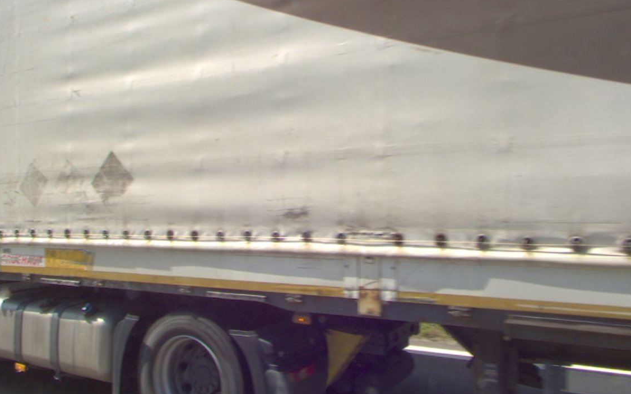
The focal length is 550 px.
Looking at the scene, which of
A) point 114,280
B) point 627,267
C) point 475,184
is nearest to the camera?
point 627,267

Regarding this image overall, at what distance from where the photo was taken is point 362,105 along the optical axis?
2.97 m

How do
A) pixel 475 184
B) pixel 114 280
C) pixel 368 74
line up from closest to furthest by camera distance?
1. pixel 475 184
2. pixel 368 74
3. pixel 114 280

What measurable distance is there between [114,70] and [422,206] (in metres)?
2.36

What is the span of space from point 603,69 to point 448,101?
2.17ft

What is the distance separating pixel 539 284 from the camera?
8.44 feet

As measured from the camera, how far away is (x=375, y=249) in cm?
290

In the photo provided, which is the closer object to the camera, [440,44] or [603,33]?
[603,33]

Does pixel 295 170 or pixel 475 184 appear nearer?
pixel 475 184

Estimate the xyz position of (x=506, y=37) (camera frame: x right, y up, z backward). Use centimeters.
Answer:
(89, 71, -266)

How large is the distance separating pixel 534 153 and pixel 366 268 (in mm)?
983

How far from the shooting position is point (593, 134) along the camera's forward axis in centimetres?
252

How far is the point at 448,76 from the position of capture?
9.20 ft

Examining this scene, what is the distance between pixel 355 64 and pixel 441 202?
33.3 inches

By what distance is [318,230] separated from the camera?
3.04 meters

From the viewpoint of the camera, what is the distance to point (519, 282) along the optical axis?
2614mm

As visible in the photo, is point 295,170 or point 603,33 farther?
point 295,170

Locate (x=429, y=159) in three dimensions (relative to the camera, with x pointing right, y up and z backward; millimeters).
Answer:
(565, 181, -2804)

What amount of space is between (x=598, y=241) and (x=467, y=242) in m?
0.55

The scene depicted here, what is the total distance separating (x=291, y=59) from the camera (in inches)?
124

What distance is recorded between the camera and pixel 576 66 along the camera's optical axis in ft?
8.42

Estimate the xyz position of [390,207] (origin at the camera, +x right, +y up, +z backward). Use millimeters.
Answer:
(384, -54, -2888)

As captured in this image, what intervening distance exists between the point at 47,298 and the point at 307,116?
2759 millimetres
